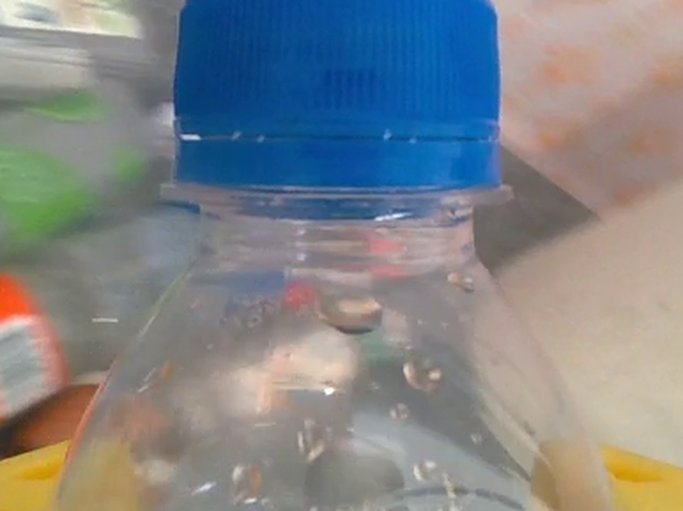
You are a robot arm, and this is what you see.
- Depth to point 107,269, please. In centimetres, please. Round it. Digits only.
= 31
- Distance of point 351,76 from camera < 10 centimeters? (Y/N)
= Y
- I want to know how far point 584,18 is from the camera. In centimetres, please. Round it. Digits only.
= 57
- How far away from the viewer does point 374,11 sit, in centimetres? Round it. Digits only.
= 7
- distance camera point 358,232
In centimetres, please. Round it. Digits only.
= 8
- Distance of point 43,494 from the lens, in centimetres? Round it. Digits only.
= 7
